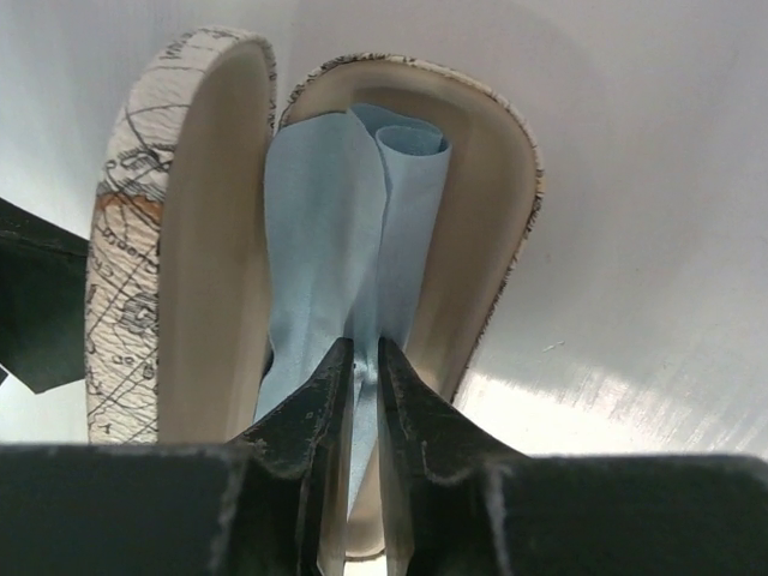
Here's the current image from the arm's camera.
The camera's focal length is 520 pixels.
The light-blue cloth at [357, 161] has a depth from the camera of 5 in.
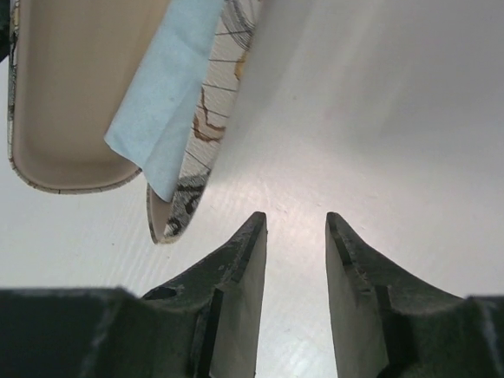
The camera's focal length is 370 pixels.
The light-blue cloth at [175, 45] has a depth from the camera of 6 in.
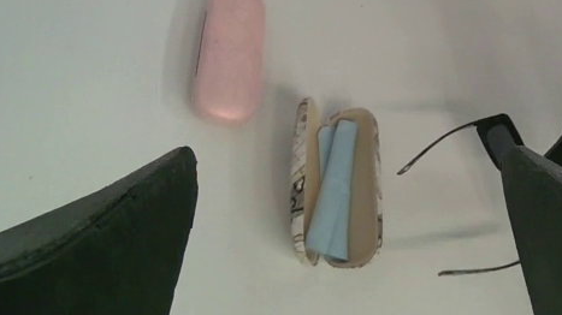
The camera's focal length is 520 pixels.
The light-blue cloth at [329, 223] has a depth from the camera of 19 in.
